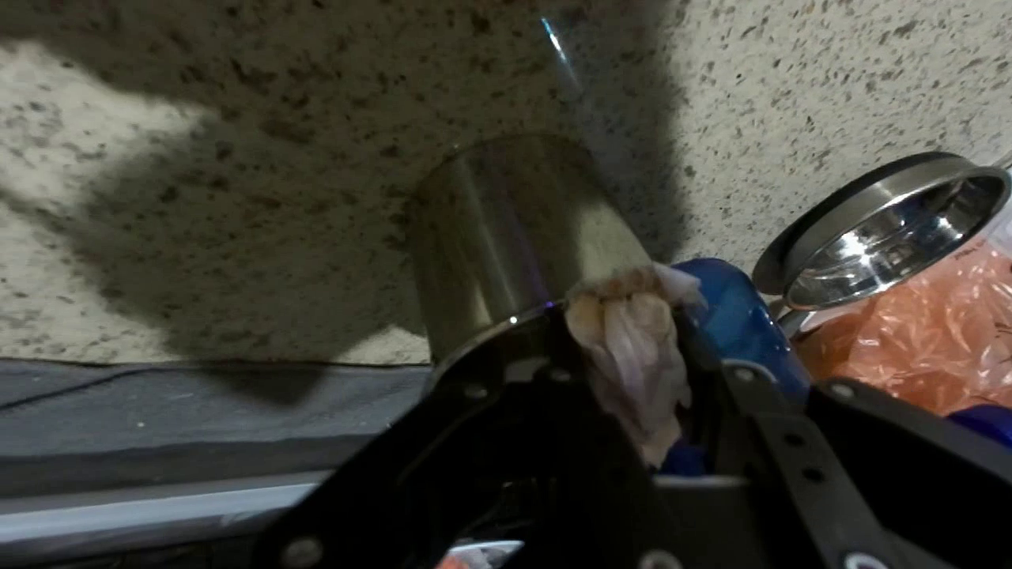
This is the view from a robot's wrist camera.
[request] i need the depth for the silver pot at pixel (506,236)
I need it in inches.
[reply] About 7.2 inches.
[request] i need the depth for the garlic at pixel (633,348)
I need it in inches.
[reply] About 5.8 inches.
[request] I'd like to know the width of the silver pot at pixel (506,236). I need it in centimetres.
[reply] 7.6 centimetres or so.
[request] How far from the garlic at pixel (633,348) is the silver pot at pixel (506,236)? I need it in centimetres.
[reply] roughly 5.8 centimetres
